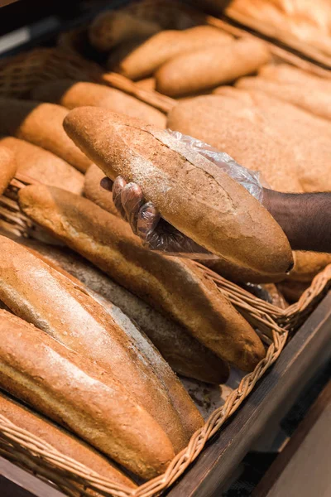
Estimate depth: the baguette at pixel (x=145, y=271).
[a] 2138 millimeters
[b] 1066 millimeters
b
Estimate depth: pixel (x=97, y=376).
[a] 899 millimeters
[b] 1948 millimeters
a
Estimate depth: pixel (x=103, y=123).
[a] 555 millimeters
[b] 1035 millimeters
b
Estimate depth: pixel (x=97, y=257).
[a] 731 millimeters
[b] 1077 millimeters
b
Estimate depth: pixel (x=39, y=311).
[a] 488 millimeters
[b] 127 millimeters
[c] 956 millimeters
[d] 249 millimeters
c
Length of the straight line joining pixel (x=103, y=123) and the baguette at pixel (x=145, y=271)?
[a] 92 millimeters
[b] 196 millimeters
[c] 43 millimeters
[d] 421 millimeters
b
